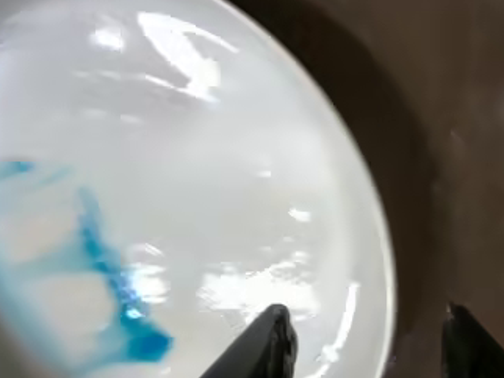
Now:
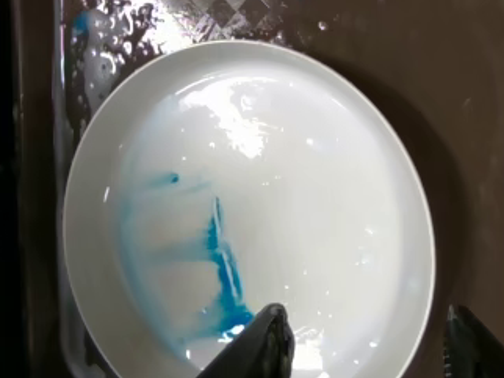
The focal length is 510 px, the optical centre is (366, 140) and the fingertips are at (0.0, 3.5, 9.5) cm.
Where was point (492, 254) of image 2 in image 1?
[476, 234]
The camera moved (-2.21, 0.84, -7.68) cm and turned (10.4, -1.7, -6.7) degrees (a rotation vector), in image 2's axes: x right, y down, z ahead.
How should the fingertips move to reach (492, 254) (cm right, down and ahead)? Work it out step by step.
Same point in image 1: (476, 234)
Lens distortion: small
Without the rotation = (476, 234) rotated by (-10.4, 1.7, 6.7) degrees = (480, 349)
Disparity in y = 349 - 254 = 95 px
Pixels from centre = 349 - 140 = 209 px
Depth = (focal length * move down - pixels from centre * move ahead) / disparity = (510 * 0.84 - 209 * (-7.68)) / 95 = (428.4 - (-1605.12)) / 95 = 2033.52 / 95 = 21.4 cm
Right of the camera = (x - centre x) * depth / focal length = (492 - 366) * 21.4 / 510 = 5.3 cm
Down from the camera = (y - centre y) * depth / focal length = (254 - 140) * 21.4 / 510 = 4.8 cm
From the fingertips = (right, down, depth) - fingertips = (5.3, 4.8, 21.4) - (0.0, 3.5, 9.5) = (5.3, 1.3, 11.9) cm
Would closing now pinch that exact spot? no
